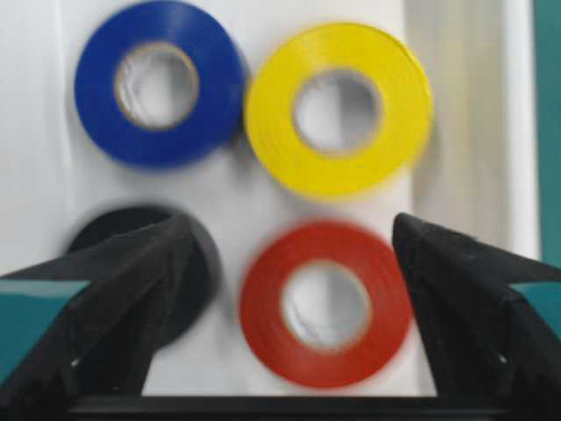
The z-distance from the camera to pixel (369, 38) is 21.6 cm.
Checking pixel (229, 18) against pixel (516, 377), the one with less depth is pixel (516, 377).
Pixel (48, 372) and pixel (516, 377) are 7.7 cm apart.
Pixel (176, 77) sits 24.2 cm from the camera.
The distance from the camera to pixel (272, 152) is 22.6 cm.
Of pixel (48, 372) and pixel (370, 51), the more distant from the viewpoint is pixel (370, 51).
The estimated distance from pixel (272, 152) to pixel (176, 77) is 5.6 cm.
